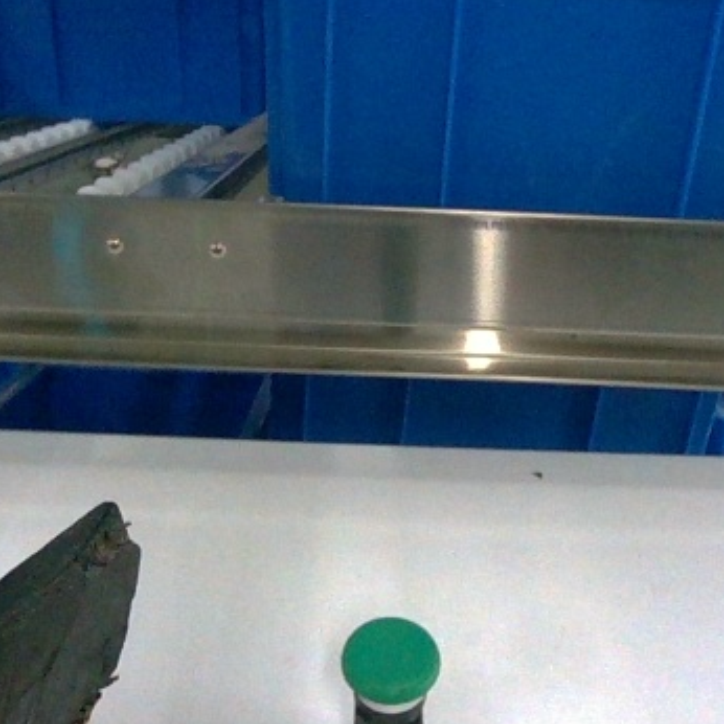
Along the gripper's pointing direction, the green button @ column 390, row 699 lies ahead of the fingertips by 13cm.
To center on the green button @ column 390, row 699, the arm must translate left.
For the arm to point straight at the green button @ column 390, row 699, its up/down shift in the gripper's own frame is 20cm down.
